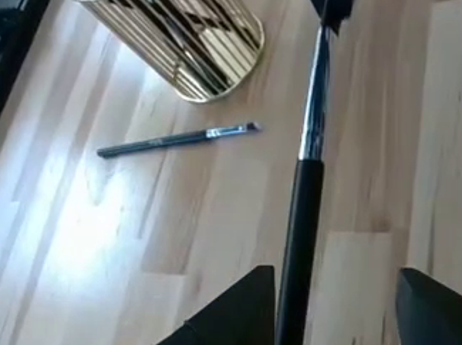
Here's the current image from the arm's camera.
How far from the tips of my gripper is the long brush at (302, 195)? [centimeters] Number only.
2.9
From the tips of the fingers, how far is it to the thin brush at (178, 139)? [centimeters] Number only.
24.2
